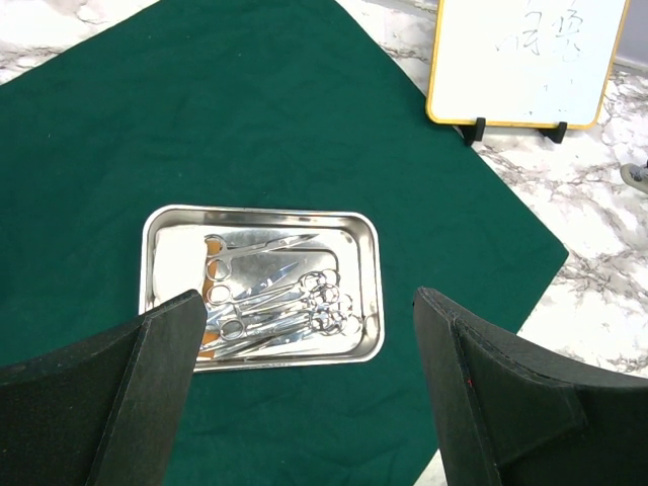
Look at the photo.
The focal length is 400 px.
remaining stroke from fingertips to the small steel tray @ column 345, row 245 (cm): 22
L/R of the small steel tray @ column 345, row 245 w.r.t. gripper: right
the dark green cloth @ column 259, row 103 left/right from fingers (cm): left by 7
the dark green cloth @ column 259, row 103 distance to camera (cm): 48
